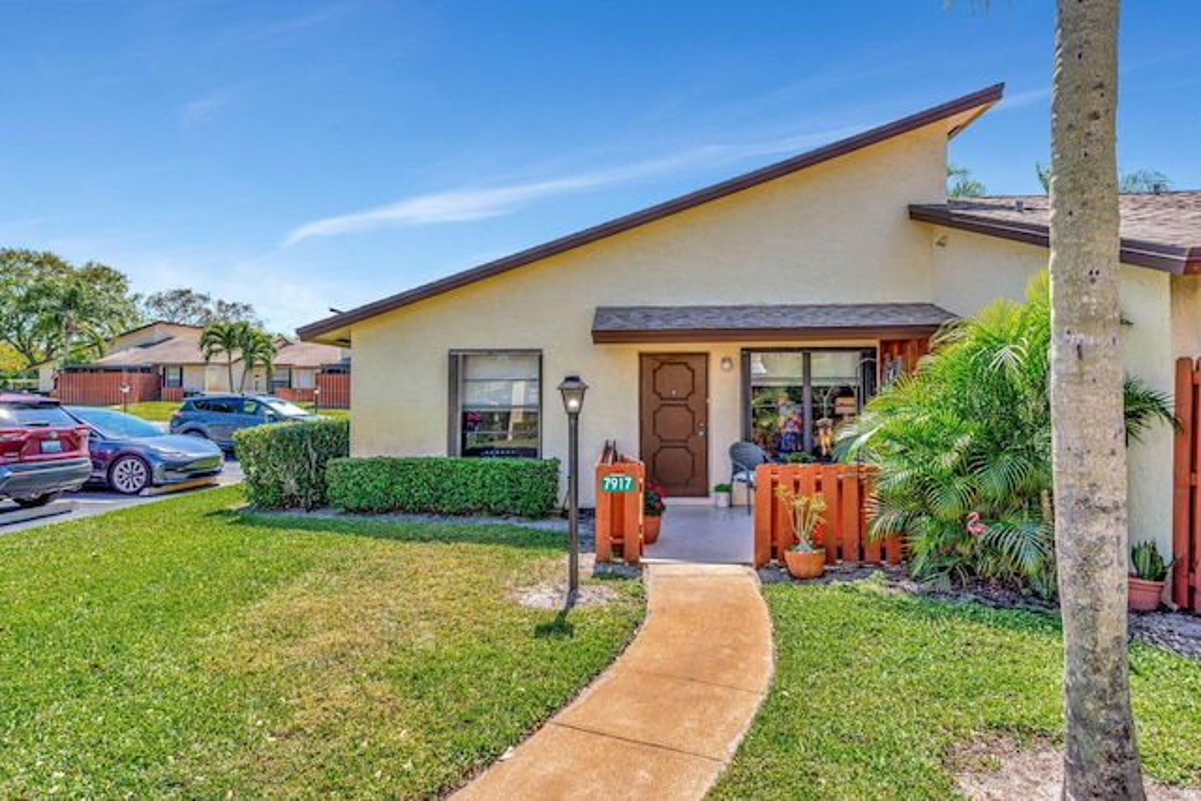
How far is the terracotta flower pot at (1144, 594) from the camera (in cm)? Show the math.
Edge pixels: (1128, 586), (1166, 586)
True size ≈ 31.5 cm
Apparent size = 1166 - 1128 = 38 px
Focal length ≈ 610 px
Depth = focal length * true size / apparent size = 610 * 31.5 / 38 = 505.7 cm
